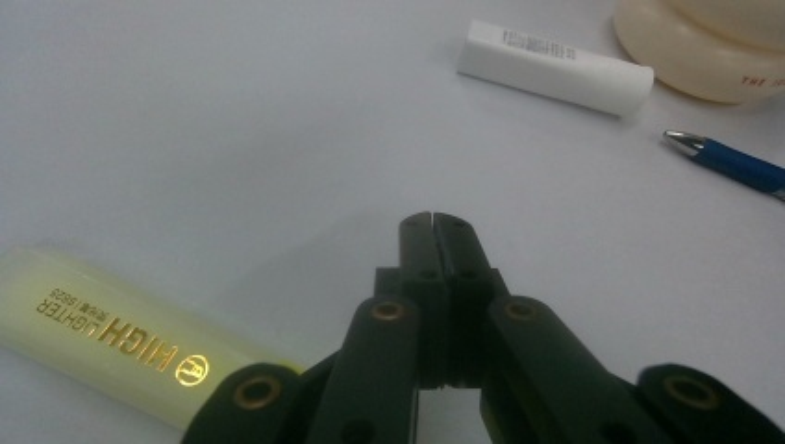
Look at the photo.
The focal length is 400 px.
1. Which direction, right or left in the image, do you nudge the cream cup to move it farther from the white tube?
right
2. In the camera image, which one lacks the other on its right side: the white tube or the cream cup?
the cream cup
